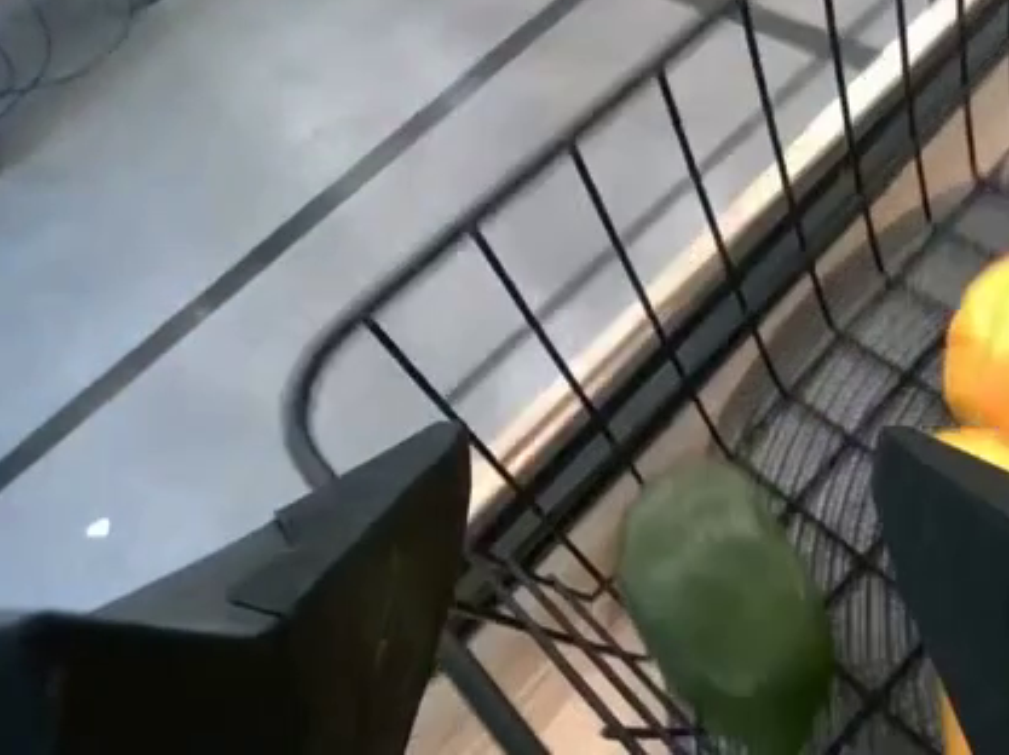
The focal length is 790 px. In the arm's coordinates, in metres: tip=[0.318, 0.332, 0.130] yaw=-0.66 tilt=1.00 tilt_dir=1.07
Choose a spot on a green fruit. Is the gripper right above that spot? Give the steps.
Green fruit: at (722, 596)
Going straight down, the gripper lands at: (760, 640)
Offset right in the picture ≈ -0.008 m
Offset up in the picture ≈ 0.010 m
Picture right, in the arm's axes = (cos(yaw), sin(yaw)) = (cos(-0.66), sin(-0.66)) = (0.790, -0.613)
Picture up, in the arm's axes = (-sin(yaw), cos(yaw)) = (0.613, 0.790)
Move = offset right × picture right + offset up × picture up = -0.008 × (0.790, -0.613) + 0.010 × (0.613, 0.790) = (0.000, 0.013) m
Goal = tip + move = (0.318, 0.332) + (0.000, 0.013) = (0.318, 0.345) m
Distance to move = √(0.000² + 0.013²) = 0.013 m
Lined up (within 0.02 m)? 0.013 < 0.02, so yes
